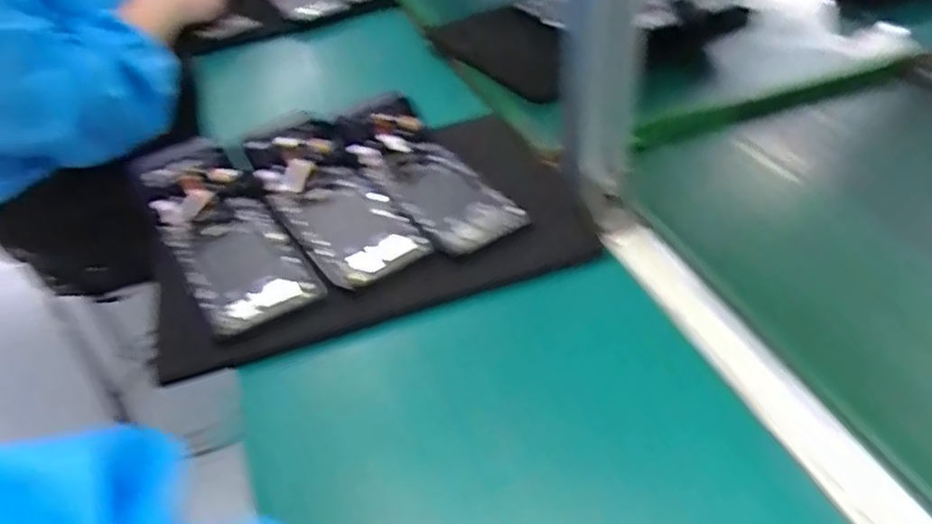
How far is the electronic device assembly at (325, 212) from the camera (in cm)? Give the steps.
Opposite edges: (264, 128), (390, 274)
True span ≈ 16.6 cm
Span in pixels = √((390 - 264)² + (274 - 128)²) = 193 px
Focal length ≈ 660 px
Depth = focal length · true span / span in pixels = 660 · 16.6 / 193 = 56.8 cm
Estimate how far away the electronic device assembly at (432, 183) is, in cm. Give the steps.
Opposite edges: (353, 108), (494, 242)
True span ≈ 17.4 cm
Span in pixels = √((494 - 353)² + (242 - 108)²) = 195 px
Depth = focal length · true span / span in pixels = 660 · 17.4 / 195 = 58.9 cm
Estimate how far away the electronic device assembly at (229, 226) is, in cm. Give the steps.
Opposite edges: (172, 145), (271, 320)
True span ≈ 16.5 cm
Span in pixels = √((271 - 172)² + (320 - 145)²) = 201 px
Depth = focal length · true span / span in pixels = 660 · 16.5 / 201 = 54.2 cm
